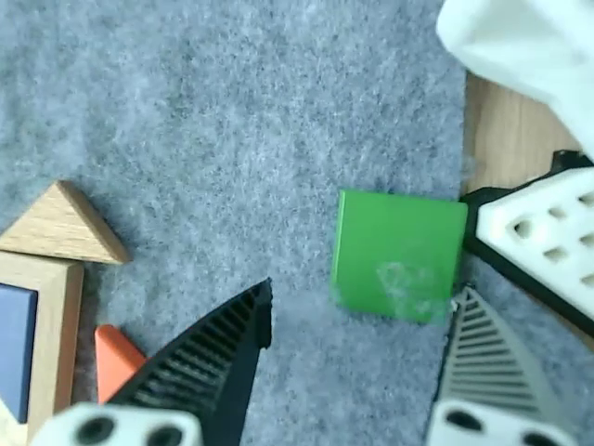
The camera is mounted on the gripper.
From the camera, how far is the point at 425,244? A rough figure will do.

12 centimeters.

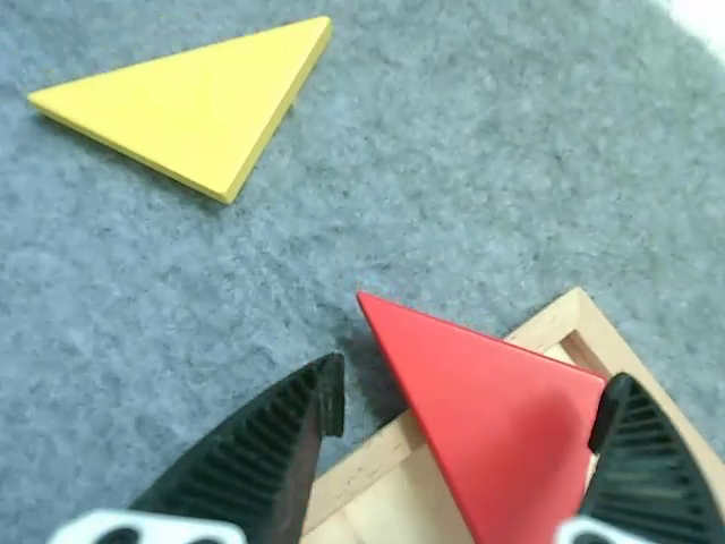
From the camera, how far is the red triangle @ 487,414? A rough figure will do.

13 centimeters.

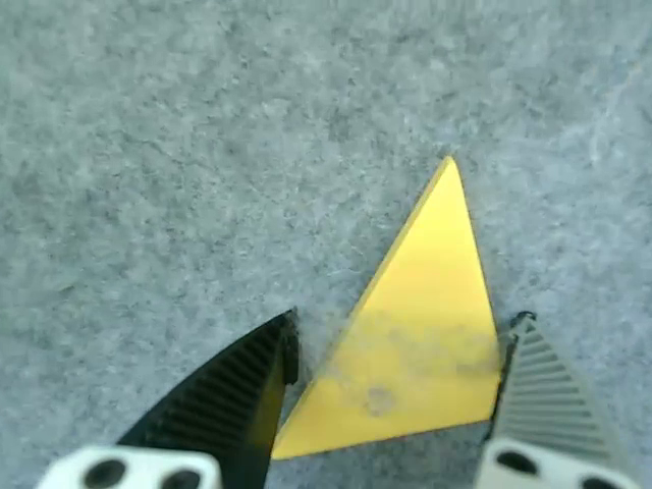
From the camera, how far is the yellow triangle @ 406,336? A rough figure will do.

11 centimeters.

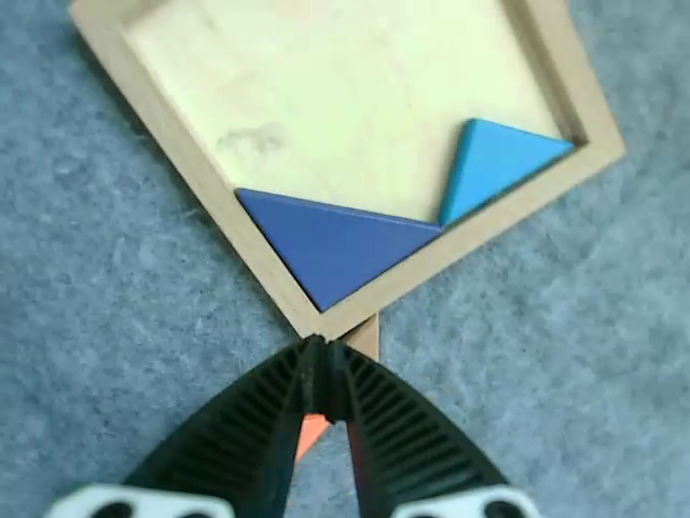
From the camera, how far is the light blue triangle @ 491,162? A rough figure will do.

16 centimeters.

